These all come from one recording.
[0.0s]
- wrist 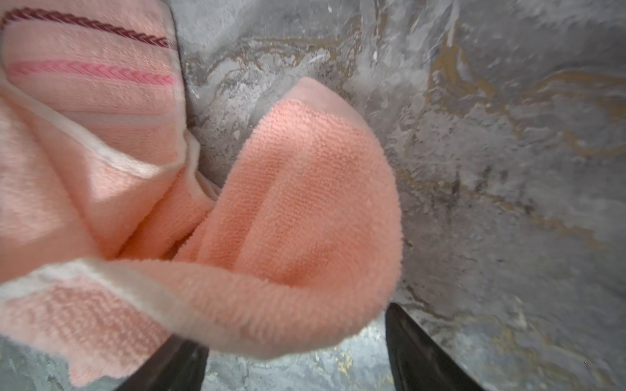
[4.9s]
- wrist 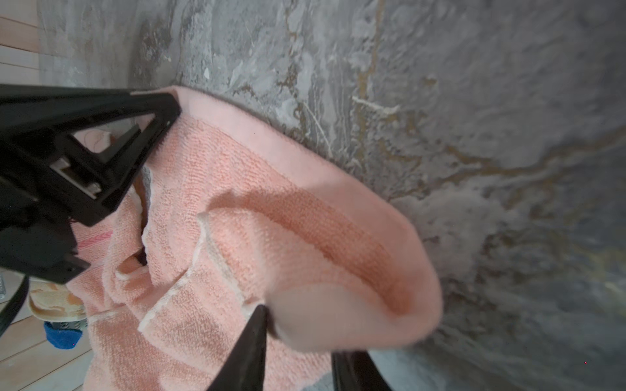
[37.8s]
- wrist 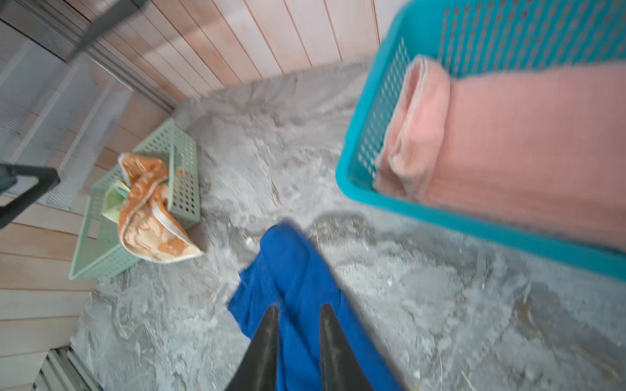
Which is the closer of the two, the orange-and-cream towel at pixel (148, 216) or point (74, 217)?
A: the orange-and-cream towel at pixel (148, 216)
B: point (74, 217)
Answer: A
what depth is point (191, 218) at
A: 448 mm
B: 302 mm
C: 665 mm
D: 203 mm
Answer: A
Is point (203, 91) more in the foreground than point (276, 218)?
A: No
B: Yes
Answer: A
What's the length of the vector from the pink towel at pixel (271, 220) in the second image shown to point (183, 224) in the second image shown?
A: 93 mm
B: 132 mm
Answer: A
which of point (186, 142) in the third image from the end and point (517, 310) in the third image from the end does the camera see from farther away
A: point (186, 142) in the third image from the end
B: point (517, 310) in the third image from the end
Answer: A
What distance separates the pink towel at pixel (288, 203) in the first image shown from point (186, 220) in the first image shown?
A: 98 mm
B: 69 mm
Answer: B
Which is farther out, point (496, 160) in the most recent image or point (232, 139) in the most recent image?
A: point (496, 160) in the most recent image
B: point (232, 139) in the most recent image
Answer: B
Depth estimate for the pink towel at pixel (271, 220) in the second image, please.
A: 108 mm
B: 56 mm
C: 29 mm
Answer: A
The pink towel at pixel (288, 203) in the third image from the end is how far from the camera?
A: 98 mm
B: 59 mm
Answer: A
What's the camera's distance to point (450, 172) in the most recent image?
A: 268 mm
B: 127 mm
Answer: A
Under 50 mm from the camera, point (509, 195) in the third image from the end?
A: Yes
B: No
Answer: B
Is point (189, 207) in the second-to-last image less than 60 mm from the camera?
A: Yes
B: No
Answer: B
